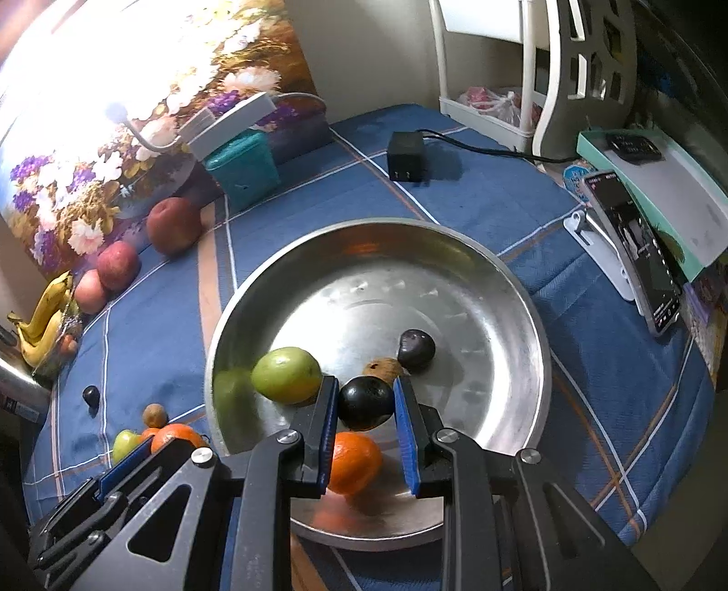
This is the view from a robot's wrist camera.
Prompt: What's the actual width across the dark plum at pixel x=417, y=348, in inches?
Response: 0.9in

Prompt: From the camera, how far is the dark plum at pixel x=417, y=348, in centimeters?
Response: 17.6cm

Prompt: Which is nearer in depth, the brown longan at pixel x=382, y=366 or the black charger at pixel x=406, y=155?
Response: the brown longan

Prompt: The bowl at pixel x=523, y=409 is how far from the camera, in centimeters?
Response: 14.0cm

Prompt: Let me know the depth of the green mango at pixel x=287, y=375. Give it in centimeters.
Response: 16.5cm

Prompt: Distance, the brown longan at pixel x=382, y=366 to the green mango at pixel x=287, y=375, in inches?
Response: 2.3in

